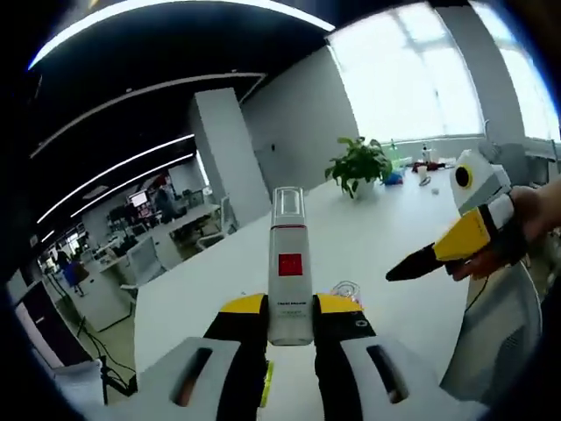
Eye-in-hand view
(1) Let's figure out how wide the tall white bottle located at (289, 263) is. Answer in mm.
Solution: 25 mm
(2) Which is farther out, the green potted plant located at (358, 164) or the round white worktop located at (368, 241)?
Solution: the green potted plant
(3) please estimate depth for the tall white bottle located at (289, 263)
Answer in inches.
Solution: 4.3 in
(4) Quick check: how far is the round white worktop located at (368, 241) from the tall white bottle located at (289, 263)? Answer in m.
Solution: 0.587 m
